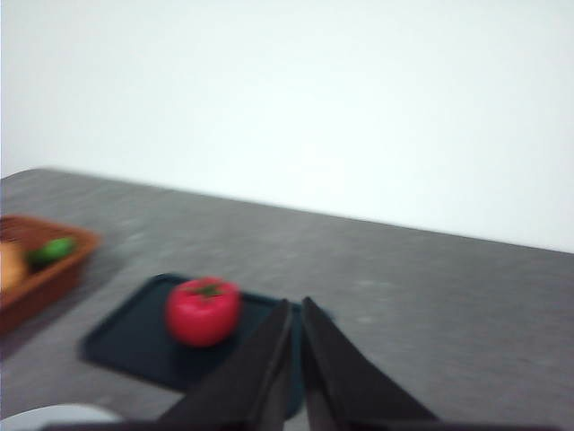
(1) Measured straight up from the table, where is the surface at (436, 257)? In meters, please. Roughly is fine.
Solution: about 0.00 metres
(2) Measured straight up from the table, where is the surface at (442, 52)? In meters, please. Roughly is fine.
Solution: about 0.29 metres
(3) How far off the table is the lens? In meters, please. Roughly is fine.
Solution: about 0.36 metres
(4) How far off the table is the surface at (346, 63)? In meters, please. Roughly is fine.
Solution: about 0.27 metres
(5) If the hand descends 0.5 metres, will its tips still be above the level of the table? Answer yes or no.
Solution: no
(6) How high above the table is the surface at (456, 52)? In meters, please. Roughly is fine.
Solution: about 0.29 metres
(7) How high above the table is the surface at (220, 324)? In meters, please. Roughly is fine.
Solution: about 0.04 metres
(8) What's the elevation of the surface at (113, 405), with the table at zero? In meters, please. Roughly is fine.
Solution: about 0.00 metres
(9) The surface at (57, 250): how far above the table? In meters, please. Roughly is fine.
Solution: about 0.07 metres
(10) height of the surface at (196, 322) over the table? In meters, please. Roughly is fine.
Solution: about 0.05 metres
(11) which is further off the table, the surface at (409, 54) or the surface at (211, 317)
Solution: the surface at (409, 54)
